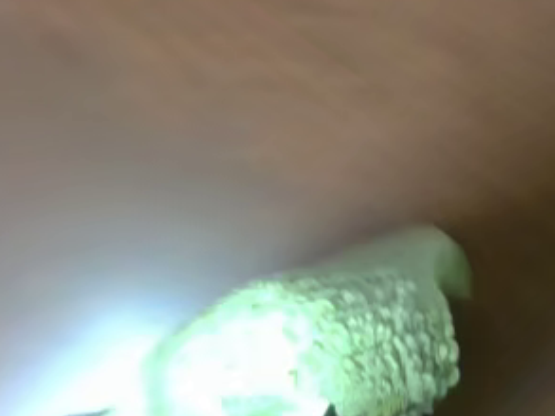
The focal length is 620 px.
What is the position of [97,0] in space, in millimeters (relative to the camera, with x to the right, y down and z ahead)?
(-85, -100, 313)

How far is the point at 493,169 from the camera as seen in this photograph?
0.265m

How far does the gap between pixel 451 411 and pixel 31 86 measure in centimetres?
24.9

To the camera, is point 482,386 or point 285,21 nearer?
point 482,386

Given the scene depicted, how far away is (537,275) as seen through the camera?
10.11 inches

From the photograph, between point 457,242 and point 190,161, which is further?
point 190,161

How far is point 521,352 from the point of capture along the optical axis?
255 millimetres

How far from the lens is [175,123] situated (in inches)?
11.75

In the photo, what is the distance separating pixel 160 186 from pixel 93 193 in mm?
32

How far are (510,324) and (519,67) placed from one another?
11.6 centimetres

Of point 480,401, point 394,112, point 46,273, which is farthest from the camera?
point 46,273

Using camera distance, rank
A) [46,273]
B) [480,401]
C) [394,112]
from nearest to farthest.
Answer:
[480,401], [394,112], [46,273]

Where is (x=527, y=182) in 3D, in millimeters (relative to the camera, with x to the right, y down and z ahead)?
(111, -12, 261)

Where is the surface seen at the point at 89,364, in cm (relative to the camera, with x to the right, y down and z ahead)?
(-8.5, 7.2, 29.6)

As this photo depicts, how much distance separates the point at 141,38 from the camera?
306 millimetres

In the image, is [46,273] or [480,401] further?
[46,273]

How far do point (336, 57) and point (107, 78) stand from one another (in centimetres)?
11.0

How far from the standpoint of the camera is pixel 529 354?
25.4 cm

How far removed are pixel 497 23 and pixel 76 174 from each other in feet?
0.684

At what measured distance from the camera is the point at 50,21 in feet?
1.040

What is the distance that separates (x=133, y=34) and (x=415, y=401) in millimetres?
263

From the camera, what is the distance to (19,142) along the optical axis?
0.314m

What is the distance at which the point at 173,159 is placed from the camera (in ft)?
0.974
